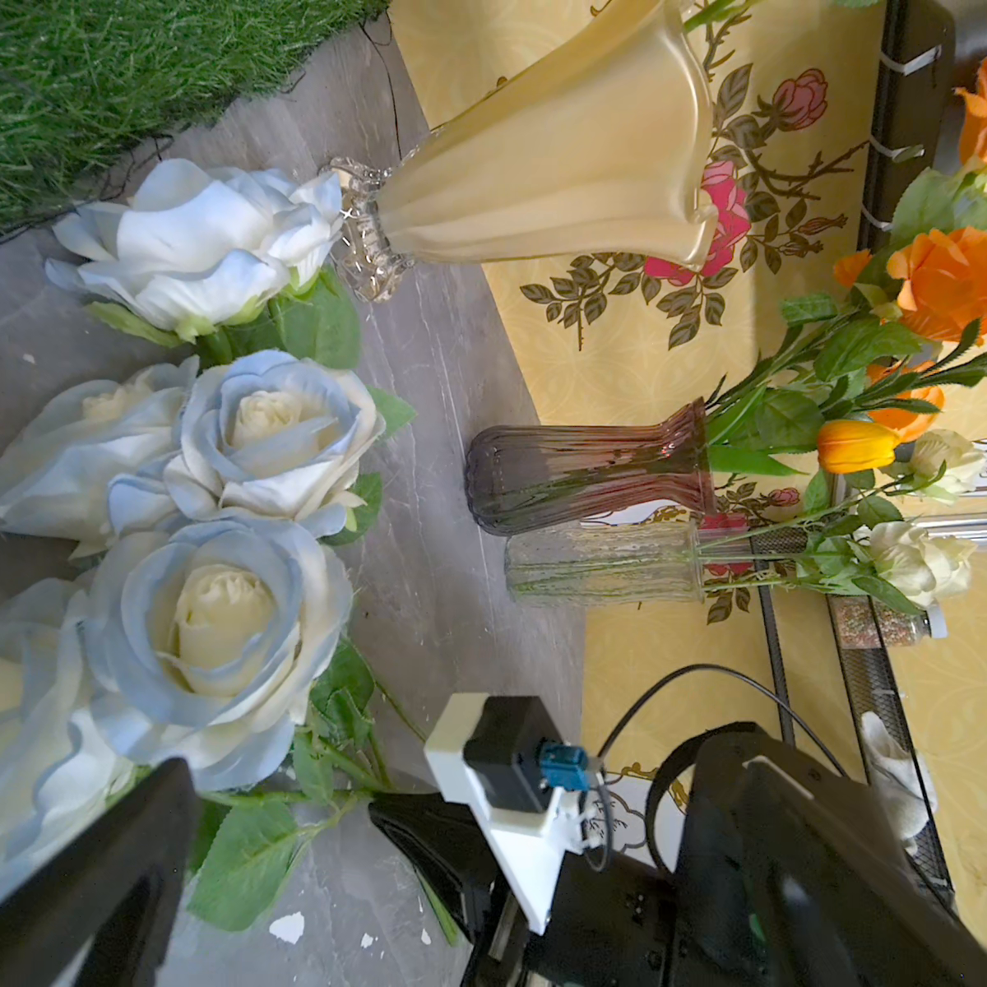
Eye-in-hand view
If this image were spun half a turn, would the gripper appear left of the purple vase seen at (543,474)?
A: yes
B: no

B

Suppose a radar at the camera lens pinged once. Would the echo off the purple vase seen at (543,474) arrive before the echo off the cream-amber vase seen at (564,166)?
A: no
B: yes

A

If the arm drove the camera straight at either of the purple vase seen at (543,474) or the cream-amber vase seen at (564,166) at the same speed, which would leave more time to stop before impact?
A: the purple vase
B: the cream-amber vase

A

